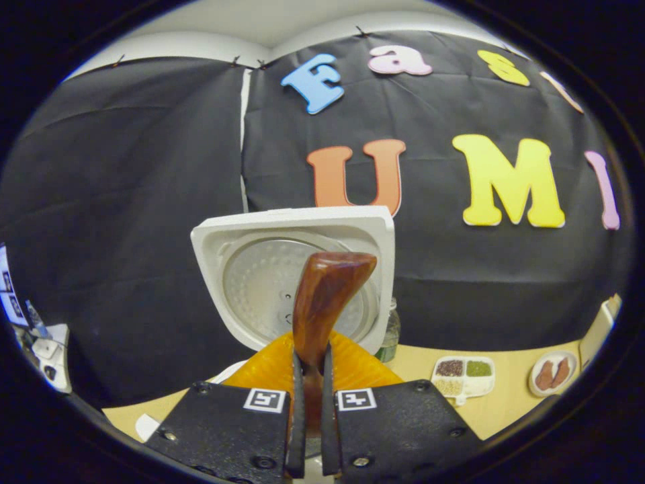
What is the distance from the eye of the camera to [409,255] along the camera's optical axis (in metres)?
0.570

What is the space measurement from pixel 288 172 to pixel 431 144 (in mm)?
492

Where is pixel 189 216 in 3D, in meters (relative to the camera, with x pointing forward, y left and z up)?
(0.670, 0.480, 0.109)

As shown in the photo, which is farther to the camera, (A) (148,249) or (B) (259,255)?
(A) (148,249)

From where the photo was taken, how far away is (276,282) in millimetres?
228

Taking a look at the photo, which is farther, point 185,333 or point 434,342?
point 185,333

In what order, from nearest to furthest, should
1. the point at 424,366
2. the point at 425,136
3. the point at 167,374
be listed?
1. the point at 424,366
2. the point at 425,136
3. the point at 167,374

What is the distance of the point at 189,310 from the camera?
28.02 inches

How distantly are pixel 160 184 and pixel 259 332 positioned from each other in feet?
2.546

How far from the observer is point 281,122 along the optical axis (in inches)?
28.76

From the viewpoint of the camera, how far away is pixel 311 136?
26.90 inches

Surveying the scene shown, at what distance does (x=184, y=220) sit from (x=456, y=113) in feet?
3.339

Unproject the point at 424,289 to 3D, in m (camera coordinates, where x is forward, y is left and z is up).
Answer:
(0.557, -0.296, -0.151)

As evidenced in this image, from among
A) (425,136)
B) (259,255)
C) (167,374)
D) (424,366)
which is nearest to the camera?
(259,255)

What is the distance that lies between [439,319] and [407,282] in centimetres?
17.1

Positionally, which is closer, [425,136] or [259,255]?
[259,255]

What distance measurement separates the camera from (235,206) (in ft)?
2.595

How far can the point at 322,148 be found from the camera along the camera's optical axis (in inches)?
26.28

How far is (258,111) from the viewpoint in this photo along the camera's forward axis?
0.765 metres

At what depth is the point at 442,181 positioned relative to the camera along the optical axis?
514 mm

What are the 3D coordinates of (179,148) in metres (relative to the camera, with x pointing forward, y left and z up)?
(0.629, 0.549, 0.422)

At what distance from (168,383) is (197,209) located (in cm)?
87.6

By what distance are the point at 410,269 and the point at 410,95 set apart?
64.0 centimetres
